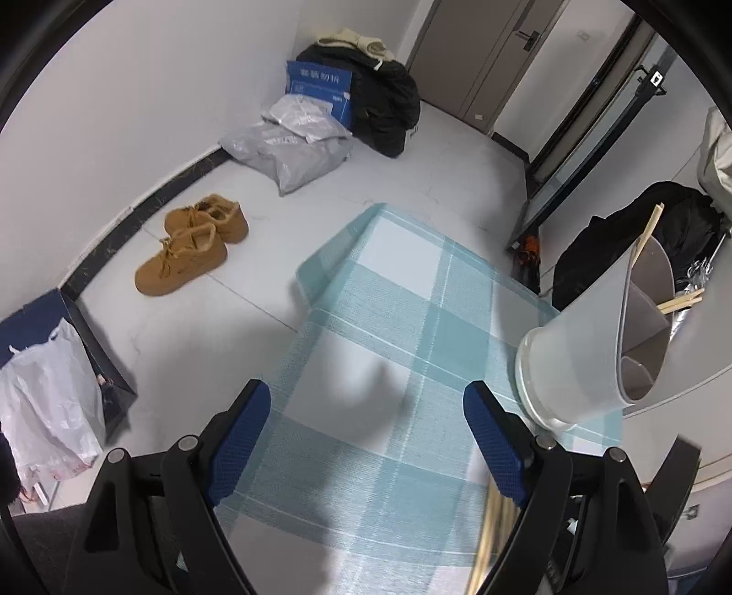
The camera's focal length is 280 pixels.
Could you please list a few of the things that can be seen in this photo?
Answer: Shoes, tablecloth, chopsticks, holder, bags, door
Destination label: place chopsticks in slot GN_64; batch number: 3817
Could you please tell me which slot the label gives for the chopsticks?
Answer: The label says the chopsticks should go in slot GN_64.
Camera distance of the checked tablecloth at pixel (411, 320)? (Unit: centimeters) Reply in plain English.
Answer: Maybe 23.5 centimetres.
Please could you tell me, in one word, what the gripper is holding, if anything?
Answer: Nothing
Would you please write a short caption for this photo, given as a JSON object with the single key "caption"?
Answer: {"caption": "A gripper above a table in a room with a tiled floor"}
